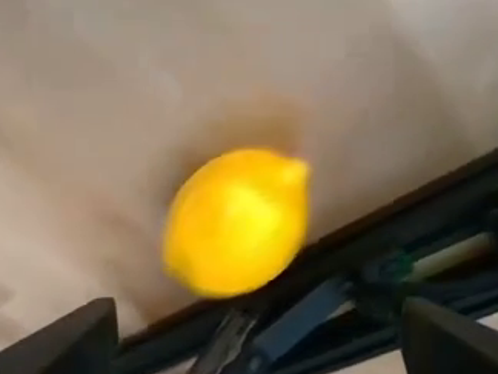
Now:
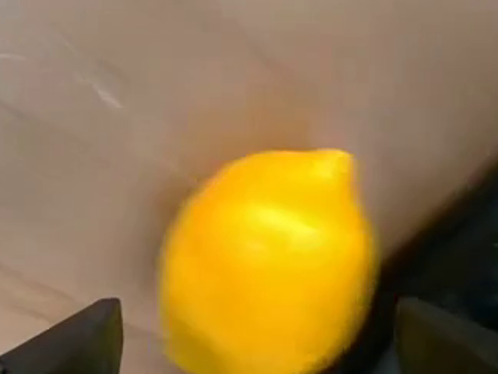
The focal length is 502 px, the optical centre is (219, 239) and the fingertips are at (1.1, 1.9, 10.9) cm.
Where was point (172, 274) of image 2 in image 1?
[179, 216]
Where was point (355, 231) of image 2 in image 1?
[297, 218]
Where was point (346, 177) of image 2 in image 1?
[303, 181]
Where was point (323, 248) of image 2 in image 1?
[275, 223]
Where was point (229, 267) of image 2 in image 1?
[218, 217]
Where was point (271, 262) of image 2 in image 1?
[241, 224]
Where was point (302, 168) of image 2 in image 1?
[279, 167]
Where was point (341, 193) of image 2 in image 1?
[297, 191]
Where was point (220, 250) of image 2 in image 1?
[215, 205]
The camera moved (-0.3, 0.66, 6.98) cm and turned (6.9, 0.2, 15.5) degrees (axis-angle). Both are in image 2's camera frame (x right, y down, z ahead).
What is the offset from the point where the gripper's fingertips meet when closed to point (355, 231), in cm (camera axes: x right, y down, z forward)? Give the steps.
Match in image 1: (297, 218)
Lens distortion: small
Corrected for the turn = (297, 218) rotated by (-6.9, -0.2, -15.5) degrees = (295, 258)
Disparity in x = 295 - 355 = -60 px
Pixels from centre = 295 - 219 = 76 px
Depth = (focal length × move right - pixels from centre × move ahead) / disparity = (502 × (-0.3) - 76 × 6.98) / (-60) = (-150.6 - 530.48) / (-60) = -681.08 / (-60) = 11.4 cm
Right of the camera = (x - centre x) × depth / focal length = (355 - 219) × 11.4 / 502 = 3.1 cm
Down from the camera = (y - centre y) × depth / focal length = (231 - 239) × 11.4 / 502 = -0.2 cm
From the fingertips = (right, down, depth) - fingertips = (3.1, -0.2, 11.4) - (1.1, 1.9, 10.9) = (2.0, -2.1, 0.5) cm
Would closing now pinch that exact spot? maybe
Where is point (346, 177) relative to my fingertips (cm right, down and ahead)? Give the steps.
Match in image 1: (303, 181)
Lens distortion: small
Corrected for the turn = (303, 181) rotated by (-6.9, -0.2, -15.5) degrees = (290, 221)
Disparity in x = 290 - 346 = -56 px
Pixels from centre = 290 - 219 = 71 px
Depth = (focal length × move right - pixels from centre × move ahead) / disparity = (502 × (-0.3) - 71 × 6.98) / (-56) = (-150.6 - 495.58) / (-56) = -646.18 / (-56) = 11.5 cm
Right of the camera = (x - centre x) × depth / focal length = (346 - 219) × 11.5 / 502 = 2.9 cm
Down from the camera = (y - centre y) × depth / focal length = (177 - 239) × 11.5 / 502 = -1.4 cm
From the fingertips = (right, down, depth) - fingertips = (2.9, -1.4, 11.5) - (1.1, 1.9, 10.9) = (1.8, -3.3, 0.6) cm
Would closing now pinch that exact spot? no
